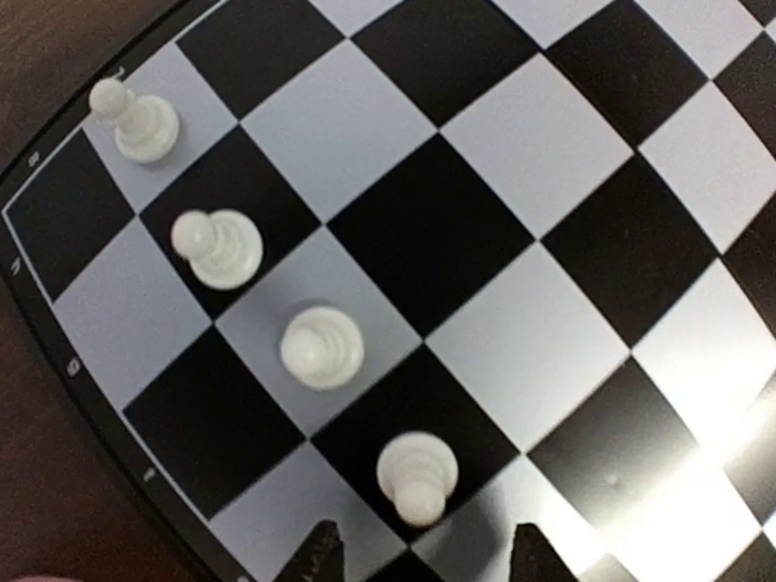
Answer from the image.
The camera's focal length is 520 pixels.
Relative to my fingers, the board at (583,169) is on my right.
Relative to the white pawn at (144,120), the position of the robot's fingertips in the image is lower.
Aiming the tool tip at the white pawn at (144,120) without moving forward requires 6cm left and 8cm up.
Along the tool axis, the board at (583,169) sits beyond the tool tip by 5cm.
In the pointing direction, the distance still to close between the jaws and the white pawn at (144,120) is 4cm.
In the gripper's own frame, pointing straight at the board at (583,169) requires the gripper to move up.
